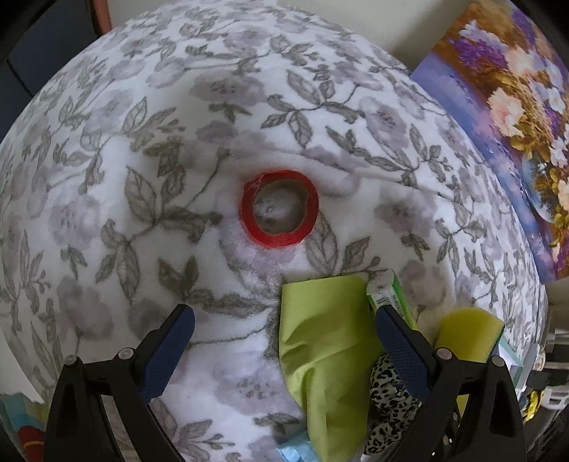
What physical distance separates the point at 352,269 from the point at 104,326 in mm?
204

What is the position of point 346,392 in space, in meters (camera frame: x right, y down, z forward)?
(0.050, 0.128, 0.139)

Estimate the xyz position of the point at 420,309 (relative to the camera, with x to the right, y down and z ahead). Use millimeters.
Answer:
(129, 72, 172)

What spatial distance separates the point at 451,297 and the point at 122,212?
32.0 cm

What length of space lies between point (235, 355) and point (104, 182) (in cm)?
17.8

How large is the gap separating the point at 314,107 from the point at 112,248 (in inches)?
8.63

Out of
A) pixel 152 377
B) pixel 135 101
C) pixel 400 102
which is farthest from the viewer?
pixel 400 102

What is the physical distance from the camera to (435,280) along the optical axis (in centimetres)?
18.2

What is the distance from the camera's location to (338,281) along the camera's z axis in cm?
15.9

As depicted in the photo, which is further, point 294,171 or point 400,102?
point 400,102

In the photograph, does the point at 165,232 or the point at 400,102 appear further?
the point at 400,102

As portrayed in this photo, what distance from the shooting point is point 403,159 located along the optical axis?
0.20m

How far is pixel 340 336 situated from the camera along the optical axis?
14.1 centimetres

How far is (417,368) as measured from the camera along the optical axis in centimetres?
6.4

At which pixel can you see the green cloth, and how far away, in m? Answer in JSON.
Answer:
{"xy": [326, 343], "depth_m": 0.134}

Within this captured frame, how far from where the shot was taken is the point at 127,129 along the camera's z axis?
15.8 centimetres

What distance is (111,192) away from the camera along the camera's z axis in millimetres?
143

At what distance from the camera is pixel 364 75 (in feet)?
0.76

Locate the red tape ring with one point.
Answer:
(279, 209)
